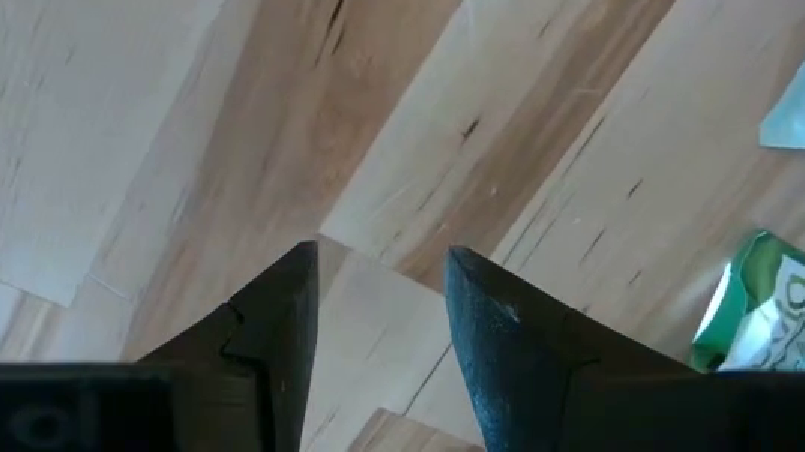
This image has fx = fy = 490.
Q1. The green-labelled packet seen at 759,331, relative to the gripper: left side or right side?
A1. Right.

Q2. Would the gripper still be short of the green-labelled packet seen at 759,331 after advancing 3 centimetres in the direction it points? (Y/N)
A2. N.

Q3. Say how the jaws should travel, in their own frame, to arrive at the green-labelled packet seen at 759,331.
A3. Right by 10.6 centimetres; down by 2.9 centimetres; forward by 1.7 centimetres.

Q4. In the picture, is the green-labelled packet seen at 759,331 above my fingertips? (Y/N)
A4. N.

